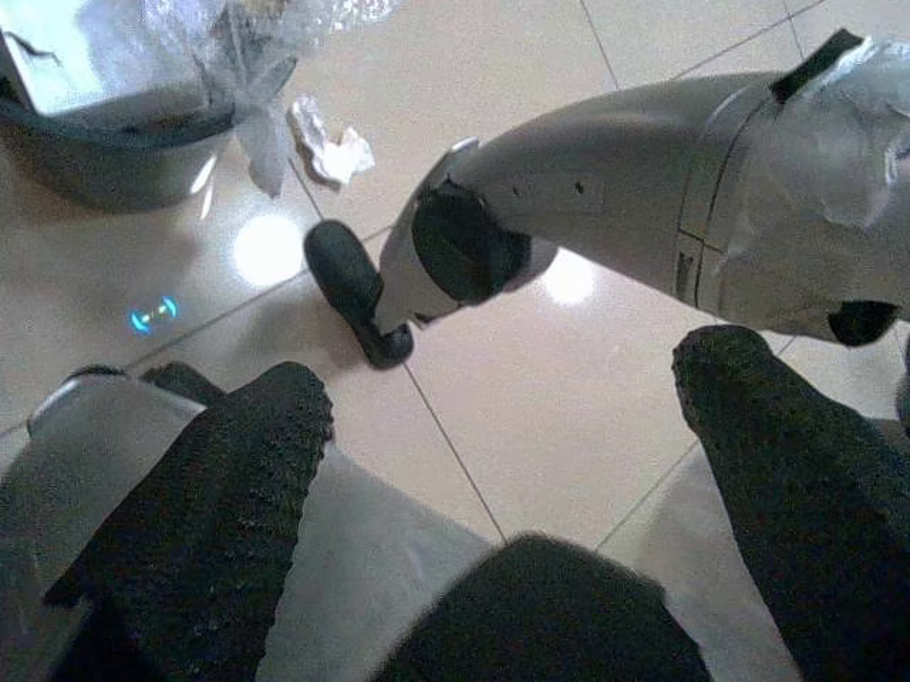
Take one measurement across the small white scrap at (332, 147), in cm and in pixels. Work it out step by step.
Real span ≈ 9.4 cm
Opposite edges: (291, 107), (357, 172)
Apparent span = √((357 - 291)² + (172 - 107)²) = 93 px
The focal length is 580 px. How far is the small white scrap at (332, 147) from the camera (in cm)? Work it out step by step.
Depth = focal length · real span / apparent span = 580 · 9.4 / 93 = 58.6 cm
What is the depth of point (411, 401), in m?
0.676
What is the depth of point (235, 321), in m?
0.589
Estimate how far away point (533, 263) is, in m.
0.359
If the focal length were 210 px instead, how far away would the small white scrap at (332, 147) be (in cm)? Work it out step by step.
Depth = focal length · real span / apparent span = 210 · 9.4 / 93 = 21.2 cm
